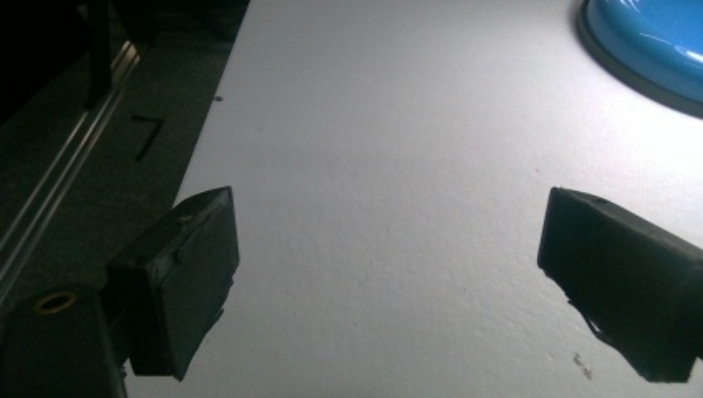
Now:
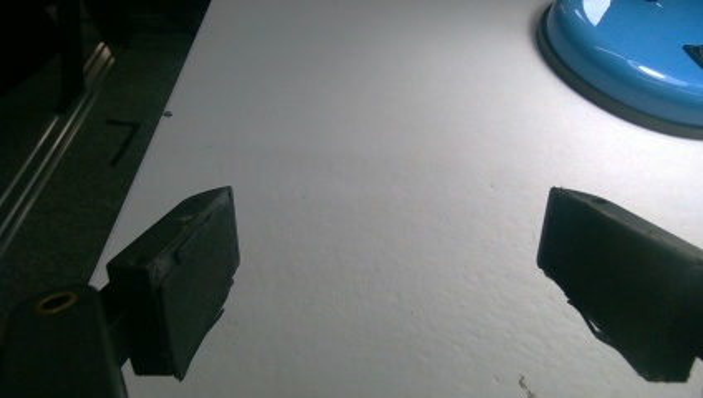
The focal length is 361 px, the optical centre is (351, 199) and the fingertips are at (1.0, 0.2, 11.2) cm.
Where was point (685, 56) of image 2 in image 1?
out of view
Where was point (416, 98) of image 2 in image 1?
[457, 86]
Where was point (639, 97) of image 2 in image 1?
[686, 83]
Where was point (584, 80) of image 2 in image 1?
[627, 67]
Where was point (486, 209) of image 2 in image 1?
[532, 192]
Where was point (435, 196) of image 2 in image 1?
[481, 179]
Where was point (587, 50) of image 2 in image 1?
[631, 37]
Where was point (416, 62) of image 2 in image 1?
[456, 51]
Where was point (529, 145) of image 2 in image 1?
[573, 131]
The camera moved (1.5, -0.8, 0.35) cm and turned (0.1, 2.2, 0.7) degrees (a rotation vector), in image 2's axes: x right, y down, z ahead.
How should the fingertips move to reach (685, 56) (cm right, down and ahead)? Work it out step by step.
In image 1: out of view, so can't triangulate
Depth ≈ 20.3 cm
Right of the camera = (x - centre x) × depth / focal length = (685 - 351) × 20.3 / 361 = 18.8 cm
Down from the camera = (y - centre y) × depth / focal length = (56 - 199) × 20.3 / 361 = -8.0 cm
From the fingertips = (right, down, depth) - fingertips = (18.8, -8.0, 20.3) - (1.0, 0.2, 11.2) = (17.8, -8.2, 9.1) cm
Between the fingers? no
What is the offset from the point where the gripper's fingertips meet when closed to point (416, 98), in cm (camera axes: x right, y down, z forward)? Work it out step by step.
In image 1: (457, 86)
Lens distortion: small
Corrected for the turn = (457, 86) rotated by (-0.1, -2.2, -0.7) degrees = (441, 87)
Disparity in x = 441 - 416 = 25 px
Pixels from centre = 441 - 351 = 90 px
Depth = (focal length × move right - pixels from centre × move ahead) / disparity = (361 × 1.5 - 90 × 0.35) / 25 = (541.5 - 31.5) / 25 = 510 / 25 = 20.4 cm
Right of the camera = (x - centre x) × depth / focal length = (416 - 351) × 20.4 / 361 = 3.7 cm
Down from the camera = (y - centre y) × depth / focal length = (98 - 199) × 20.4 / 361 = -5.7 cm
From the fingertips = (right, down, depth) - fingertips = (3.7, -5.7, 20.4) - (1.0, 0.2, 11.2) = (2.7, -5.9, 9.2) cm
Between the fingers? no
